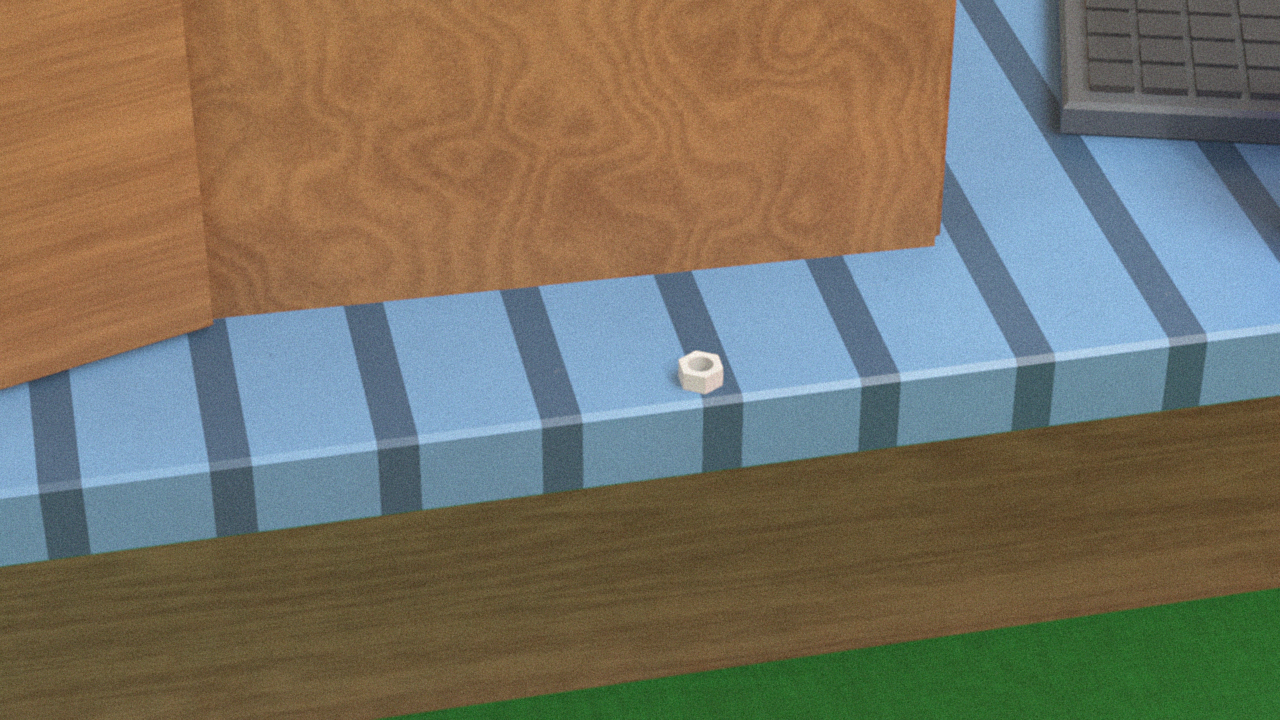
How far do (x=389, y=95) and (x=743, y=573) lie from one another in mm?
1195

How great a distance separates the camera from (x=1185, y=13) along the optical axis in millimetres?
1135

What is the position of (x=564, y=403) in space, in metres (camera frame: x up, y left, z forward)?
(-0.014, 0.024, 0.960)

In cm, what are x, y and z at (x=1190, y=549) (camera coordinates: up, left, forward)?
(-13.8, -40.0, 220.2)

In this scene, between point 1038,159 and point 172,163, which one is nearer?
point 172,163

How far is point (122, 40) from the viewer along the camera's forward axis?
0.92m

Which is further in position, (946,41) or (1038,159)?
(1038,159)

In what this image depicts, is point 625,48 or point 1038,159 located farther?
point 1038,159

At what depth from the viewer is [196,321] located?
98.6cm

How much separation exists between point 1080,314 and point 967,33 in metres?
0.19

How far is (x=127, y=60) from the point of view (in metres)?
0.92

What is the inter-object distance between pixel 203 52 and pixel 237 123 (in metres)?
0.03

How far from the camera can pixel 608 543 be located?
2.08m

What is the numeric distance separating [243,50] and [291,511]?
0.474 feet

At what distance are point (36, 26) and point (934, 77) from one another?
11.46 inches

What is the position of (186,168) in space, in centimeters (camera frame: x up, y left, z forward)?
(6.0, 14.2, 95.2)

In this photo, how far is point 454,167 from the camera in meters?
0.98

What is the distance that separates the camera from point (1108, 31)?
111.8 cm

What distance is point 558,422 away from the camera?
0.95 m

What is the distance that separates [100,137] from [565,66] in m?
0.15

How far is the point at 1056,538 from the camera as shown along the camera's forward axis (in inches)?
85.33
